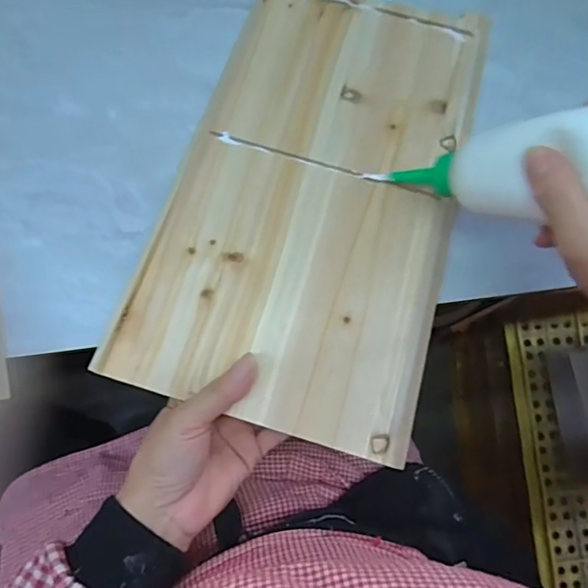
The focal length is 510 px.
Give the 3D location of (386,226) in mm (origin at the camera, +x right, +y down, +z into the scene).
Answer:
(70, -50, 388)

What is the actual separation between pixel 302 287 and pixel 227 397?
9.7cm

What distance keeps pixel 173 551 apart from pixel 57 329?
0.612ft

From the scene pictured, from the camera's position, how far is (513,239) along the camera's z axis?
40.3cm

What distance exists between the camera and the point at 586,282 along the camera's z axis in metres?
0.28

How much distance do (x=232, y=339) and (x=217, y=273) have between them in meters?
0.05

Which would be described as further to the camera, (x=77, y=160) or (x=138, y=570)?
(x=77, y=160)

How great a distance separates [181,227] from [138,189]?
0.07 m

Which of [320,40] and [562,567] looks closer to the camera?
[320,40]

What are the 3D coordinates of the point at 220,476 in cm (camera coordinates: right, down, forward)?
(-5.2, 12.7, 35.2)

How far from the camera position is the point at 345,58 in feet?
1.39

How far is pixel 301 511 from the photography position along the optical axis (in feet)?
1.31

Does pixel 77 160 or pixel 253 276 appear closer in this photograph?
pixel 253 276

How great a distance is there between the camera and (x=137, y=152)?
0.43 m

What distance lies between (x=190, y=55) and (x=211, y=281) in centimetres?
21.2

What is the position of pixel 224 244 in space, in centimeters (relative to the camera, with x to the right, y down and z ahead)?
(-5.2, -3.6, 38.4)

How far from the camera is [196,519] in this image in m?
0.33

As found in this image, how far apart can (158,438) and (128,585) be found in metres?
0.09

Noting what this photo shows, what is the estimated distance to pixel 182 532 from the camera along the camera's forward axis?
0.33m

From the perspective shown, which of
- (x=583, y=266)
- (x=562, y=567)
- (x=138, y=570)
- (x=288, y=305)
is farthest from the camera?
(x=562, y=567)

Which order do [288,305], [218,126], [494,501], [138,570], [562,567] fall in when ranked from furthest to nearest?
1. [494,501]
2. [562,567]
3. [218,126]
4. [288,305]
5. [138,570]

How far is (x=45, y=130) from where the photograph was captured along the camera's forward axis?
43.6 cm

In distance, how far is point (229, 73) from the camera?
0.43 m
